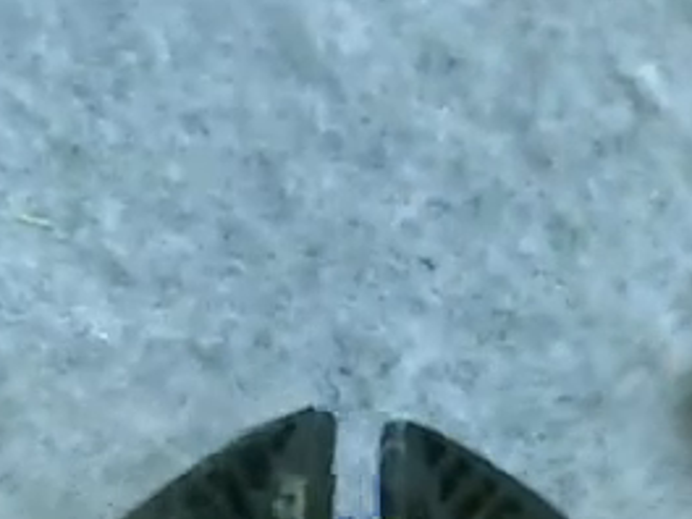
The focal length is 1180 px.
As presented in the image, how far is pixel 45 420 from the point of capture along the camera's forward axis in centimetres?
16.2

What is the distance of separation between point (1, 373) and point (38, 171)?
1.13 inches

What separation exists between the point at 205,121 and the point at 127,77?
0.011 meters

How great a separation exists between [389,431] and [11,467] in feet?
0.208

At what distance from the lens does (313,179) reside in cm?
14.6

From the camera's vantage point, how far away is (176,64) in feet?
0.470

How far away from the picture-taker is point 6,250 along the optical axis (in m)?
0.154

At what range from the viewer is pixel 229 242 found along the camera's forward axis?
0.150m

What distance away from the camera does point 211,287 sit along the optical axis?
15.2 centimetres

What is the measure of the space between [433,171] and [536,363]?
29 millimetres

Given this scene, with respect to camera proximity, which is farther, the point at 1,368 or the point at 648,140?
the point at 1,368

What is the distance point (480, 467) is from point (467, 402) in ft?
0.121

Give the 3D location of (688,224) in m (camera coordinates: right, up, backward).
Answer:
(0.042, 0.004, -0.143)

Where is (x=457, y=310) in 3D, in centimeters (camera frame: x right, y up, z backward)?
(1.4, -0.7, -15.0)

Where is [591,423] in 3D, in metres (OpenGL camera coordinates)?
(0.032, -0.021, -0.153)

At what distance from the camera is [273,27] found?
0.460ft

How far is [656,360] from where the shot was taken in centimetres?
14.9

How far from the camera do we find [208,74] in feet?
0.470
